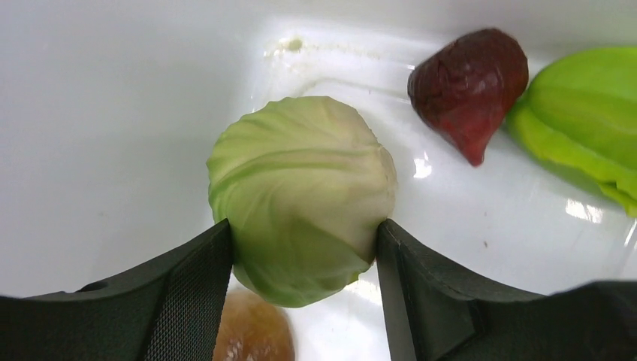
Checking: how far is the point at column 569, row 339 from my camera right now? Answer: 0.039 metres
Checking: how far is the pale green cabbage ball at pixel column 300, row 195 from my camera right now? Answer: 0.122 metres
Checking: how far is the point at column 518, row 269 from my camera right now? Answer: 0.174 metres
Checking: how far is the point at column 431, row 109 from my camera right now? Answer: 0.147 metres
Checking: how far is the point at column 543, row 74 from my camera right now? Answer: 0.135 metres
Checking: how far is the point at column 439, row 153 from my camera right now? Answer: 0.183 metres
